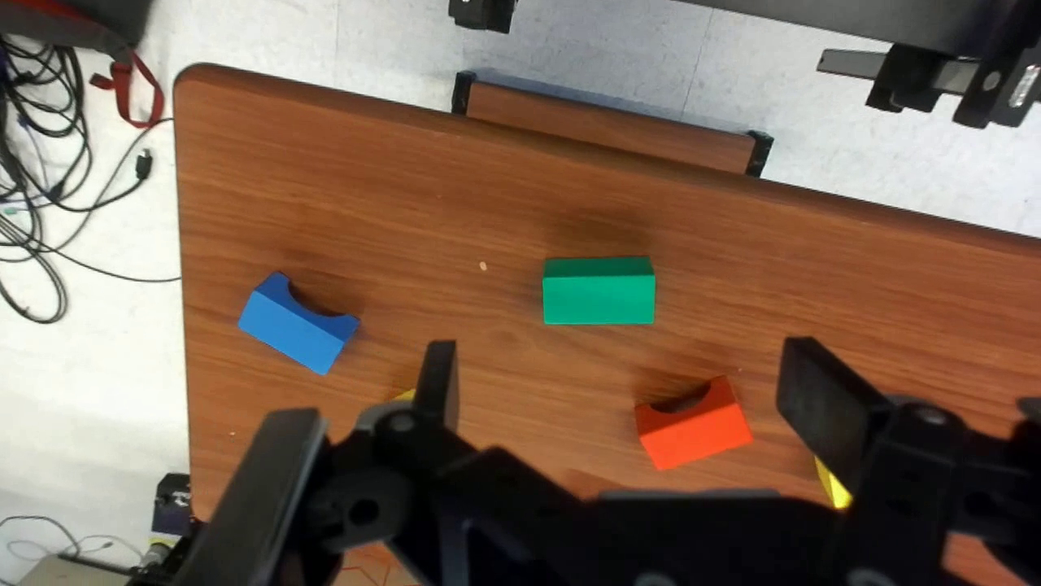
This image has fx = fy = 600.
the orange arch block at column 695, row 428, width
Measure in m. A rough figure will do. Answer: 0.04 m
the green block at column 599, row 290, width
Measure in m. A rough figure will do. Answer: 0.04 m
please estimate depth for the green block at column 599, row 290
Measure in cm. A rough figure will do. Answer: 32 cm
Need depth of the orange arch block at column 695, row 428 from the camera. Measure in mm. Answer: 345 mm
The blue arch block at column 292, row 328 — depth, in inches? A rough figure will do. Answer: 14 in
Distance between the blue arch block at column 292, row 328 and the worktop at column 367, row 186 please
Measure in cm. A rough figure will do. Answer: 9 cm
